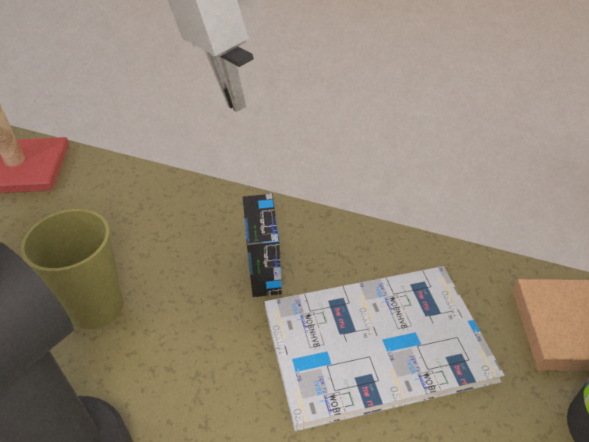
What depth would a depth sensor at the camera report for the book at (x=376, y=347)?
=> 50.4 cm
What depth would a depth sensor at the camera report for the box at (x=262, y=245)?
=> 50.7 cm
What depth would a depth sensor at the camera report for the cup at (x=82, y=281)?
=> 47.6 cm
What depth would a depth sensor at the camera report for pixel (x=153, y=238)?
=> 62.3 cm
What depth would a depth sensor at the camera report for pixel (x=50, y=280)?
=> 46.9 cm
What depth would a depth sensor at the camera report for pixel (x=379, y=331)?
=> 51.6 cm
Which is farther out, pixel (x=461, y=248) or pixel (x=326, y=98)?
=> Pixel (x=326, y=98)
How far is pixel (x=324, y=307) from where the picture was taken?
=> 53.7 cm
